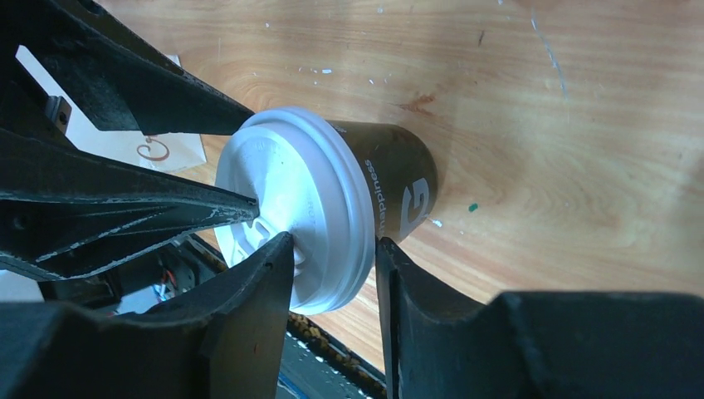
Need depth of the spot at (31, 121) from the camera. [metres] 0.136 metres.
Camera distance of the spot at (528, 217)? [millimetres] 181 millimetres.
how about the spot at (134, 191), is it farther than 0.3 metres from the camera Nope.
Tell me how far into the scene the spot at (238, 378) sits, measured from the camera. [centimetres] 7.8 centimetres.
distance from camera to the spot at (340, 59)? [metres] 0.234 metres.
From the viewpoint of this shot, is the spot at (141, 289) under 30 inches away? Yep.
